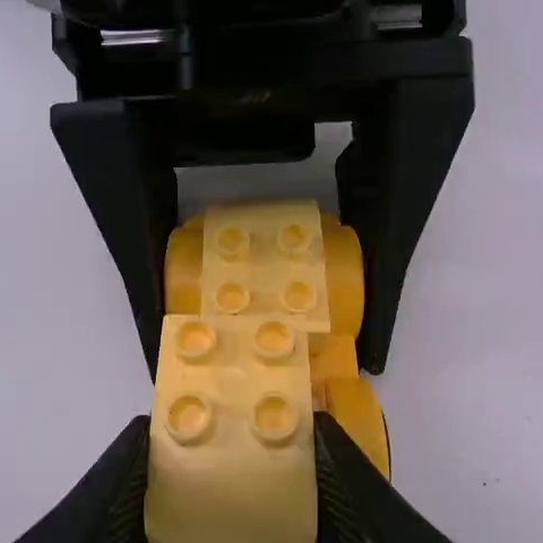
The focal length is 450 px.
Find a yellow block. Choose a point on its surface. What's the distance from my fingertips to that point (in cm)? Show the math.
Where the fingertips would meet: at (237, 439), depth ≈ 9.5 cm
Yellow block: at (231, 470), depth ≈ 8.5 cm
Forward = object depth - fingertip depth = 8.5 - 9.5 = -1.0 cm
Right of the fingertips ≈ -0.1 cm
Down from the fingertips ≈ 0.2 cm
Distance = sqrt(forward^2 + right^2 + down^2) = sqrt((-1.0)^2 + (-0.1)^2 + 0.2^2) = 1.0 cm
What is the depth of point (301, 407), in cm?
9.0
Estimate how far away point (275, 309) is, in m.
0.112
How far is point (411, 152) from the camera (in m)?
0.107
